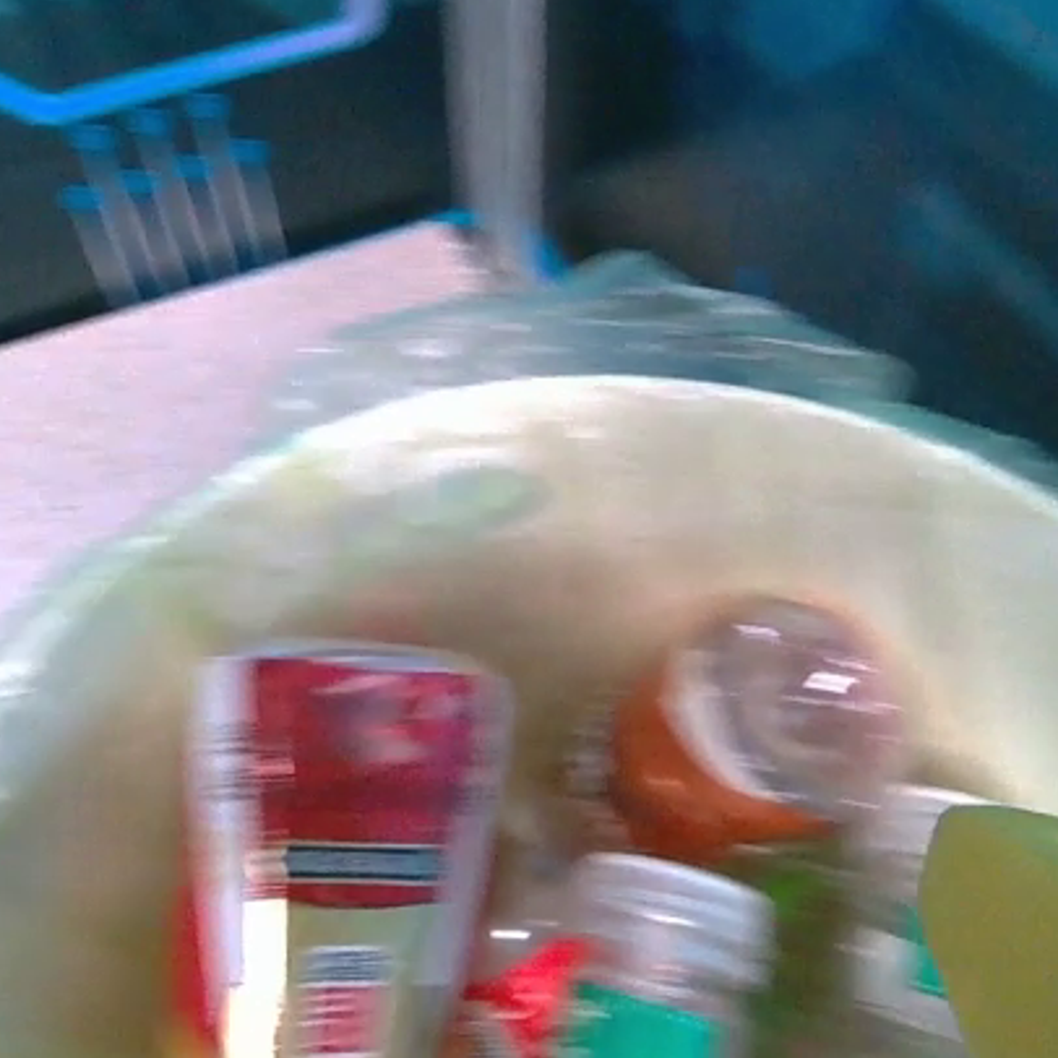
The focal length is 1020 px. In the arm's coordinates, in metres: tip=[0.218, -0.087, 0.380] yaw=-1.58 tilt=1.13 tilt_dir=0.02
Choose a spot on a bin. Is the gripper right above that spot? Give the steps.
Bin: at (605, 431)
Going straight down, the gripper lands: below the image
Error right in the image ≈ 0.039 m
Error up in the image ≈ 0.119 m
Image right, in the arm's axes = (cos(yaw), sin(yaw)) = (cos(-1.58), sin(-1.58)) = (-0.009, -1.000)
Image up, in the arm's axes = (-sin(yaw), cos(yaw)) = (1.000, -0.009)
Move = error right · image right + error up · image up = 0.039 · (-0.009, -1.000) + 0.119 · (1.000, -0.009) = (0.119, -0.040) m
Target = tip + move = (0.218, -0.087) + (0.119, -0.040) = (0.337, -0.127) m
Length of the move = √(0.119² + (-0.040)²) = 0.126 m
Lined up (within 0.02 m)? 0.126 ≥ 0.02, so no
